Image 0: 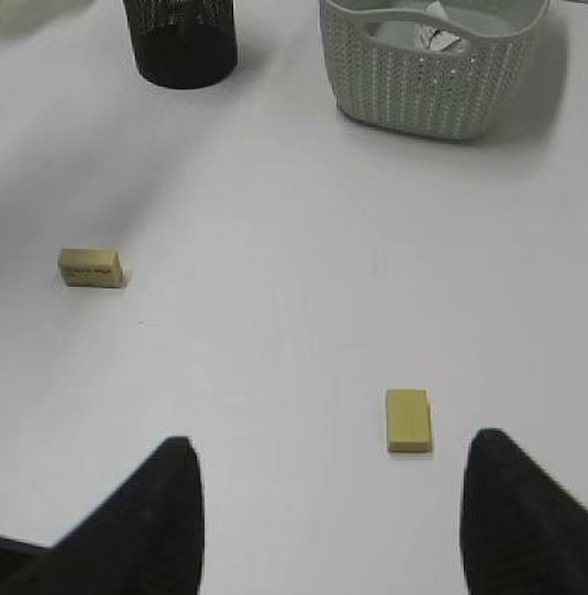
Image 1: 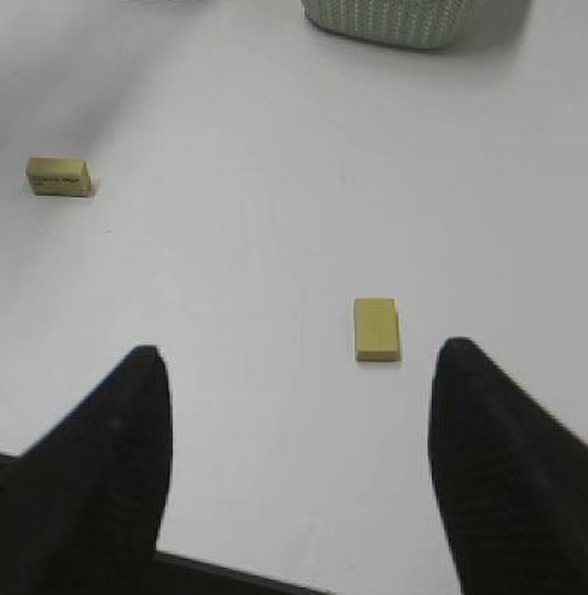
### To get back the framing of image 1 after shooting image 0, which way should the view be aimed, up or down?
down

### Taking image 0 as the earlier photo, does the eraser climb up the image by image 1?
yes

